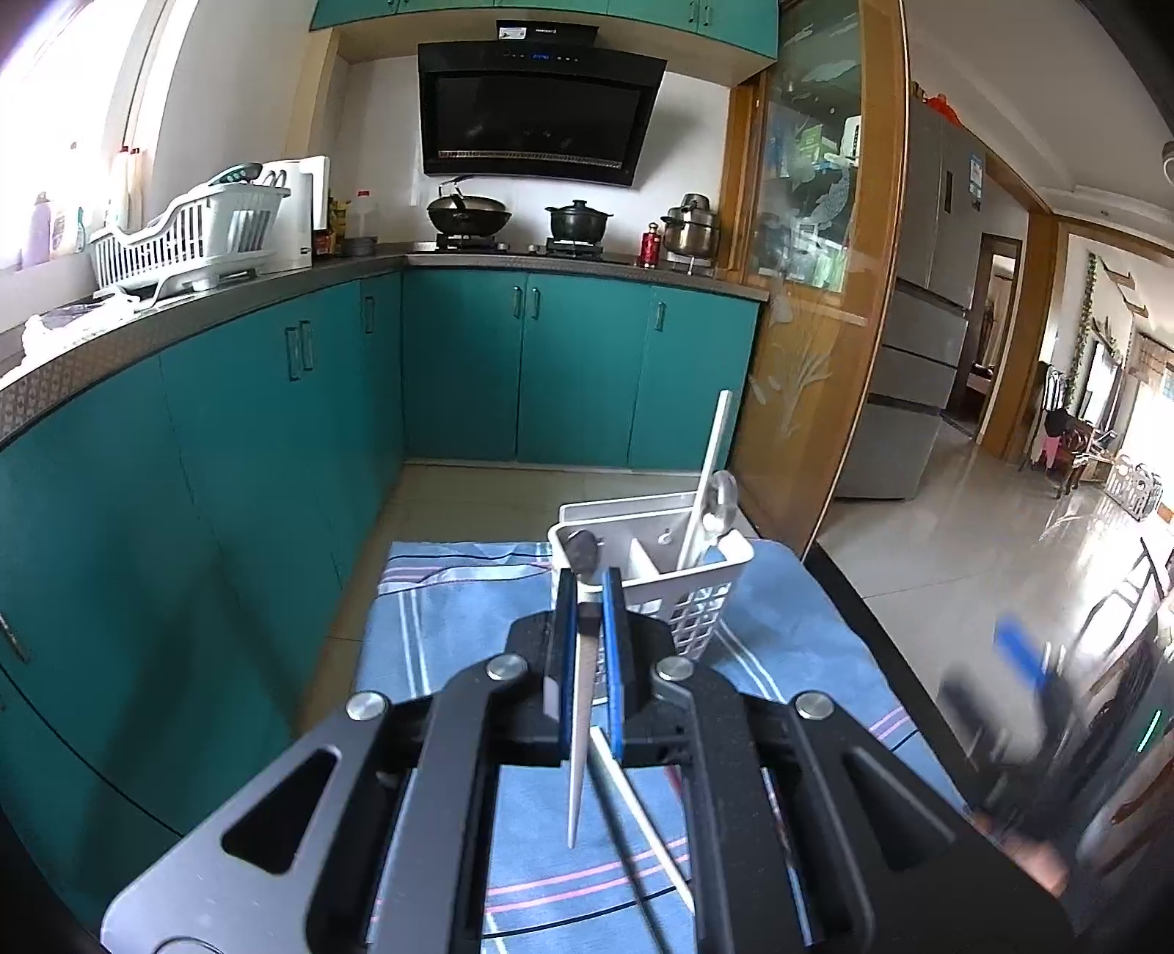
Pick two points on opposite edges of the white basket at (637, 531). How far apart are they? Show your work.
Actual span ≈ 13.6 cm
Edges: (583, 503), (725, 600)
Span in pixels = √((725 - 583)² + (600 - 503)²) = 172 px
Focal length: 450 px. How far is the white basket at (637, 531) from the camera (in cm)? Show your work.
Distance from the camera = focal length × actual span / span in pixels = 450 × 13.6 / 172 = 35.6 cm
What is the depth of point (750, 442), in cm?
162.2
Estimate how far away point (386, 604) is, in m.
0.423
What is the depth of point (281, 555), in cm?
66.8
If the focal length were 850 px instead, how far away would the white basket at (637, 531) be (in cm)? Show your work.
Distance from the camera = focal length × actual span / span in pixels = 850 × 13.6 / 172 = 67.2 cm
